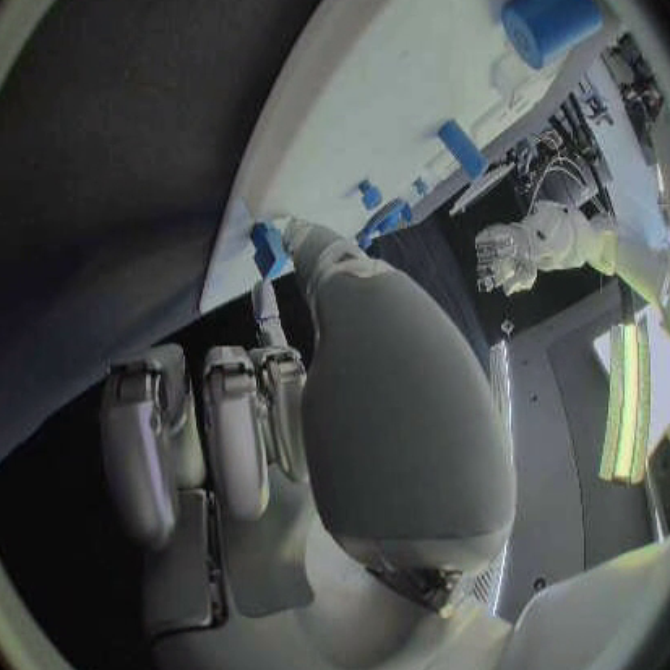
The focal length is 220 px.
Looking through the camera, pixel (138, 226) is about 6.3 centimetres away.
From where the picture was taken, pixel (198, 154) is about 6.1 centimetres away.
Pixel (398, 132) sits 9.5 centimetres from the camera.
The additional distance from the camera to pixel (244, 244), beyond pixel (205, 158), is 6.4 centimetres.
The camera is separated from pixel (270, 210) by 9.0 centimetres.
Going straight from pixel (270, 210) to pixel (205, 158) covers 3.4 centimetres.
